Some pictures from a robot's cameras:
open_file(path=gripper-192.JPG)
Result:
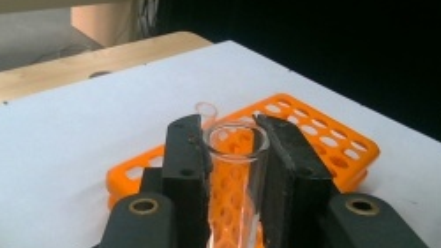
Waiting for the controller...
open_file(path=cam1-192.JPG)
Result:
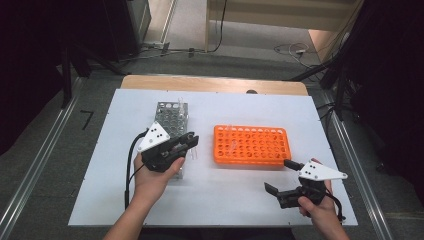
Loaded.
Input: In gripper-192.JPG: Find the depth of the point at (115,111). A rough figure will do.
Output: Close to 426 millimeters.
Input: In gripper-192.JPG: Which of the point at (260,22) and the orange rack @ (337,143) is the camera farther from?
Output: The point at (260,22) lies farther out.
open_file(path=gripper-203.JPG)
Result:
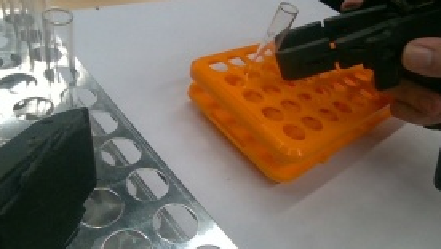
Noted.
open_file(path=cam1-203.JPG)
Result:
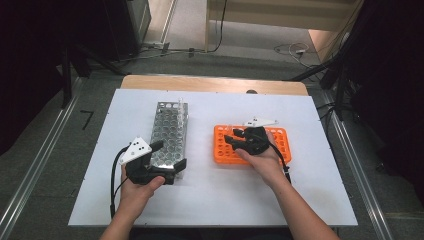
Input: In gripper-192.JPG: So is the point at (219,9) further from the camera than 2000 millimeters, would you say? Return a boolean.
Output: false
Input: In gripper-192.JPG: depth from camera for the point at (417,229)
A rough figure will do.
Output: 368 millimeters from the camera.
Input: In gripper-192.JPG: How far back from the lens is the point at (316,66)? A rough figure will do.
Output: The camera is 1294 millimeters from the point at (316,66).
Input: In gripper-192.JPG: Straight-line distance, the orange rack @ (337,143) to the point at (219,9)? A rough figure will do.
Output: Straight line: 1262 millimeters.
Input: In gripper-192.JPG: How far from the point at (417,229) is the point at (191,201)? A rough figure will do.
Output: Roughly 354 millimeters.
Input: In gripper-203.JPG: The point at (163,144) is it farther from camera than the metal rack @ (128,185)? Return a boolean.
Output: true
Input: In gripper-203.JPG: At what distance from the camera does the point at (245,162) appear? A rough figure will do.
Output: About 285 millimeters from the camera.
